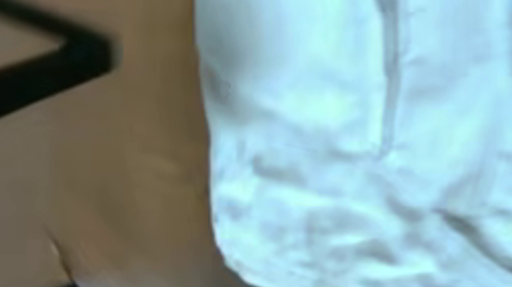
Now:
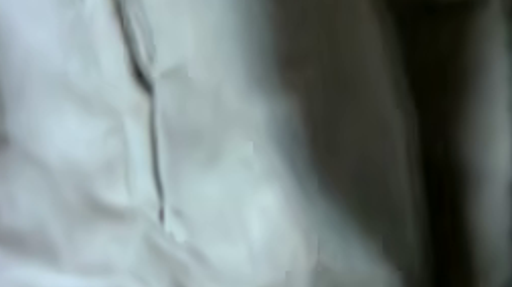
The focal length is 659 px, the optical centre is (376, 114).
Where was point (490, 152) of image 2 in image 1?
out of view
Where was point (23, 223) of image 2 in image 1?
[282, 163]
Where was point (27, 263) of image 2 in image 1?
[279, 186]
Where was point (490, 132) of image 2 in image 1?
out of view
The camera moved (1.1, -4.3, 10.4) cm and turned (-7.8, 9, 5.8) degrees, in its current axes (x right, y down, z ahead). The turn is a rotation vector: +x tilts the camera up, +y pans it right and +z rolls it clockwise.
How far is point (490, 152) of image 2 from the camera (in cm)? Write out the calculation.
Match in image 1: out of view, so can't triangulate
Depth by eye ≈ 10.0 cm
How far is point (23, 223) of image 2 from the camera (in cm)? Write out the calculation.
Match in image 1: (282, 163)
Lens distortion: small
Corrected for the turn = (282, 163) rotated by (7.8, -9, -5.8) degrees = (174, 88)
Parallax in x = 174 − 23 = 151 px
Pixels from centre = 174 − 376 = -202 px
Depth = (focal length × move right − pixels from centre × move ahead) / parallax = (659 × 1.1 − (-202) × 10.4) / 151 = (724.9 − (-2100.8)) / 151 = 2825.7 / 151 = 18.7 cm
